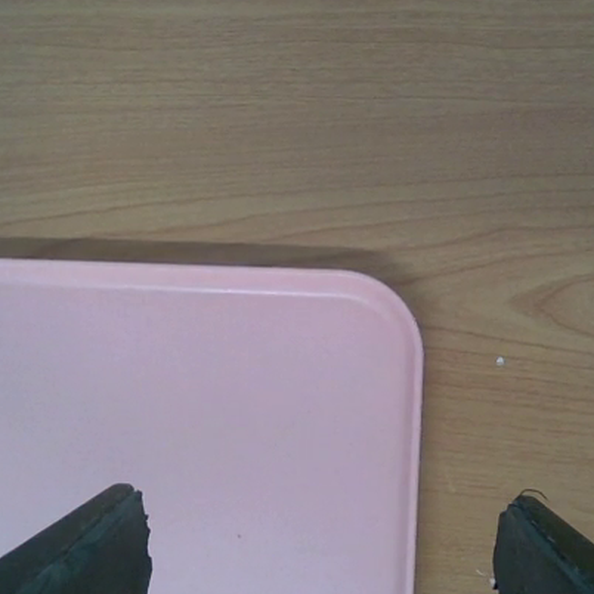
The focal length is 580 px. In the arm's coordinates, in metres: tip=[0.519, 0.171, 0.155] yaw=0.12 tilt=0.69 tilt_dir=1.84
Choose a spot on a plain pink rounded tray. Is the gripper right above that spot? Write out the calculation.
Plain pink rounded tray: at (251, 395)
Spot straight below the gripper: (371, 483)
Gap right in the image ≈ -0.049 m
Gap up in the image ≈ 0.035 m
Image right, in the arm's axes = (cos(yaw), sin(yaw)) = (cos(0.12), sin(0.12)) = (0.993, 0.120)
Image up, in the arm's axes = (-sin(yaw), cos(yaw)) = (-0.120, 0.993)
Move = gap right × image right + gap up × image up = -0.049 × (0.993, 0.120) + 0.035 × (-0.120, 0.993) = (-0.053, 0.029) m
Target = tip + move = (0.519, 0.171) + (-0.053, 0.029) = (0.466, 0.200) m
Length of the move = √((-0.053)² + 0.029²) = 0.060 m
Lined up (within 0.02 m)? 0.060 ≥ 0.02, so no
